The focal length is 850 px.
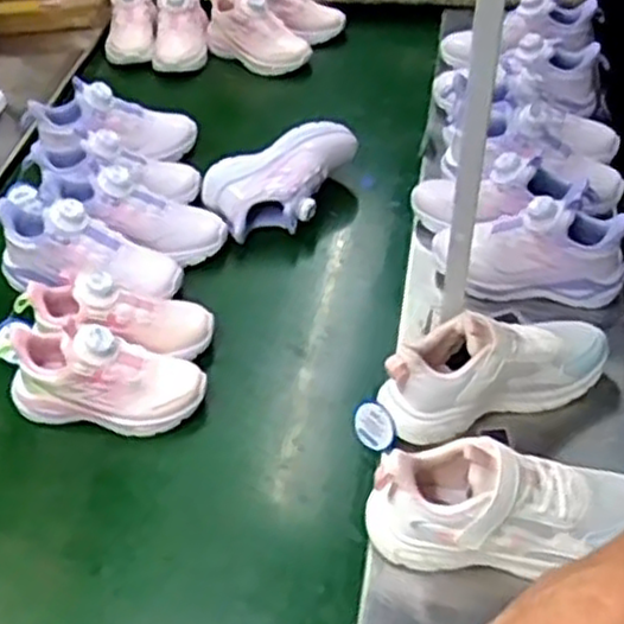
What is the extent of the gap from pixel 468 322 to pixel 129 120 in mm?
643

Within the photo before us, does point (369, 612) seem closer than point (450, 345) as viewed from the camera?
Yes

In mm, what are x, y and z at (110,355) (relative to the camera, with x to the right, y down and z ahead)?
(-198, 43, 833)

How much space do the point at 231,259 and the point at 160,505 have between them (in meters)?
0.359

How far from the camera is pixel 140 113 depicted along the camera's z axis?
3.911 feet

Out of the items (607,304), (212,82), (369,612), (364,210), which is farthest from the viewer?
(212,82)

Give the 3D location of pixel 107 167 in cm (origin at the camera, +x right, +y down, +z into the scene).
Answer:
(-24.4, -17.2, 100.4)

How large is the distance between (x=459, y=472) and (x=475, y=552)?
64 millimetres

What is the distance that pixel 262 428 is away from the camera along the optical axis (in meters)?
0.880

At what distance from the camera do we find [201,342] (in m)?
0.925

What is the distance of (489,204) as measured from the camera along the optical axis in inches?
37.94

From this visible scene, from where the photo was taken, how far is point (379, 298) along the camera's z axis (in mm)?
1032

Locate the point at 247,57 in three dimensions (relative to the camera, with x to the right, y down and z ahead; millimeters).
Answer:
(-108, -426, 1412)

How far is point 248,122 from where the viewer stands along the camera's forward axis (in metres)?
1.492

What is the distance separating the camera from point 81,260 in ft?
3.149

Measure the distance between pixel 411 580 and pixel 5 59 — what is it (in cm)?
122.6

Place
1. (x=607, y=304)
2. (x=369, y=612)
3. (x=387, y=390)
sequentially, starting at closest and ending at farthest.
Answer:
(x=369, y=612) → (x=387, y=390) → (x=607, y=304)

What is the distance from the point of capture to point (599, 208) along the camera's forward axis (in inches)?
38.28

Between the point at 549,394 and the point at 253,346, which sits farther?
the point at 253,346

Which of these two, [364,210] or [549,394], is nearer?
[549,394]

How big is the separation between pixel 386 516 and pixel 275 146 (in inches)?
21.81

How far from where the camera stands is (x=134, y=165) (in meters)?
1.086

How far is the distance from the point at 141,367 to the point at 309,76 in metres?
0.787
